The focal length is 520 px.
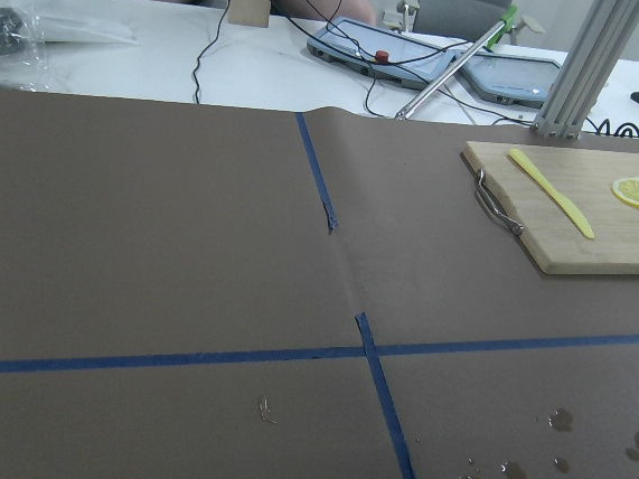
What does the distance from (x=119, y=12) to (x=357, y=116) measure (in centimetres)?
63.1

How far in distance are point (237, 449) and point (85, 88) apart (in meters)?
0.742

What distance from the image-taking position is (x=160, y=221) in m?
0.499

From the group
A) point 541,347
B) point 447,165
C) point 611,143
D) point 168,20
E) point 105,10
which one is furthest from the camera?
point 168,20

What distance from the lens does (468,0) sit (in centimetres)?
222.2

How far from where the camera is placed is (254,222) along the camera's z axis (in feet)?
1.710

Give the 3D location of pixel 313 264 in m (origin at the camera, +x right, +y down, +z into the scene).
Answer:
(-0.005, 0.024, 0.489)

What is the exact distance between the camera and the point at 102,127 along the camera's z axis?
60.1 cm

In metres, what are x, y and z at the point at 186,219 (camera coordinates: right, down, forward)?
(-0.129, -0.019, 0.506)

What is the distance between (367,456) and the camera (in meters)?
0.354

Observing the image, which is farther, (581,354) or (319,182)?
(319,182)

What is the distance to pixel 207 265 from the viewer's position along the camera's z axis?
1.524 feet

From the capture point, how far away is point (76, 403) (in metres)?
0.347

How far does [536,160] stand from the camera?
27.08 inches

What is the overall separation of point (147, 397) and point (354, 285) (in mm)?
202

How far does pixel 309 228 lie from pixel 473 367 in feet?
0.678

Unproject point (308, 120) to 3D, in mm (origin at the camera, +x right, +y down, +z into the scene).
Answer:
(-15, -159, 695)

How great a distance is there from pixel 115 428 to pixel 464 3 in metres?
2.320

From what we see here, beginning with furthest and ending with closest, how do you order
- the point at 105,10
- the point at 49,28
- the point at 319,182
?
the point at 105,10
the point at 49,28
the point at 319,182

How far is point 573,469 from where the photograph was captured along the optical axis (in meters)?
0.372

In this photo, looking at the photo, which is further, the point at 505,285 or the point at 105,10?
the point at 105,10

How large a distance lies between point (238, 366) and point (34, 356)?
144mm
